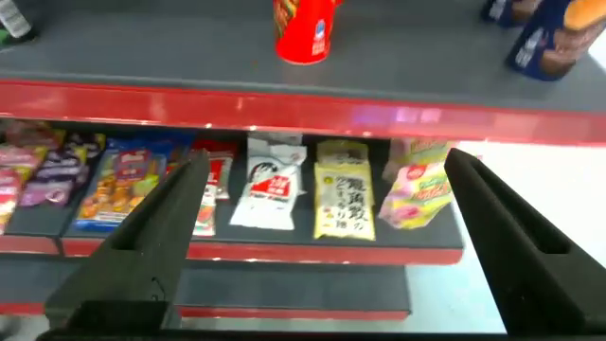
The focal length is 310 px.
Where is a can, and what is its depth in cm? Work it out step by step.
Position in the image: (304, 17)
Edges: (276, 32), (329, 32)
Span in the image = 329 − 276 = 53 px
Physical span ≈ 5.8 cm
Distance = focal length × physical span / span in the image = 310 × 5.8 / 53 = 33.9 cm
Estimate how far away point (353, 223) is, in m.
0.703
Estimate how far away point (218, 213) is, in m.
0.707
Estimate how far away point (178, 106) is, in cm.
32.9
